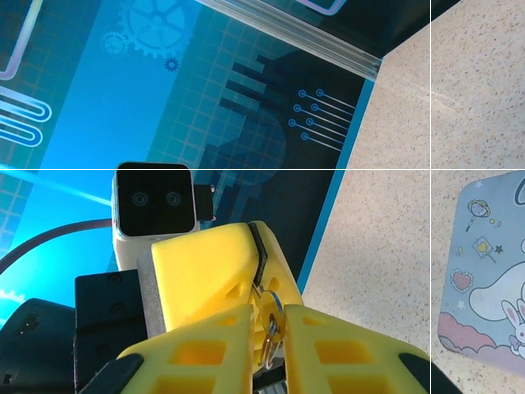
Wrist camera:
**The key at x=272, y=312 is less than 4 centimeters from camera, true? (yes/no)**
No.

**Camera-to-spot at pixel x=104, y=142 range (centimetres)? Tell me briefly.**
About 67.4 centimeters.

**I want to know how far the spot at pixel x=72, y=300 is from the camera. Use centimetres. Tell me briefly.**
Looks like 67.2 centimeters.

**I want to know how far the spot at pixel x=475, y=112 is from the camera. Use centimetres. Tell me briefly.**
The camera is 38.1 centimeters from the spot at pixel x=475, y=112.

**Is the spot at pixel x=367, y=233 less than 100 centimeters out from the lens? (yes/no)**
Yes.

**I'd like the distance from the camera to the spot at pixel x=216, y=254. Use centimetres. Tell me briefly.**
Maybe 9.9 centimeters.

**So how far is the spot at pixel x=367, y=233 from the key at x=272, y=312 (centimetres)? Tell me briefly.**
About 45.5 centimeters, straight-line.

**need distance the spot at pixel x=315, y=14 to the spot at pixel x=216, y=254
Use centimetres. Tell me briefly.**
They're about 72.0 centimeters apart.

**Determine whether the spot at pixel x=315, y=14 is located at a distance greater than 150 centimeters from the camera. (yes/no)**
No.

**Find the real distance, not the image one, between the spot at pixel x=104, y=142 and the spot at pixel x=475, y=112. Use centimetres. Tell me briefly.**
It's about 65.9 centimeters.

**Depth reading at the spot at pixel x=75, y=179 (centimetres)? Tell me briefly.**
The camera is 66.4 centimeters from the spot at pixel x=75, y=179.

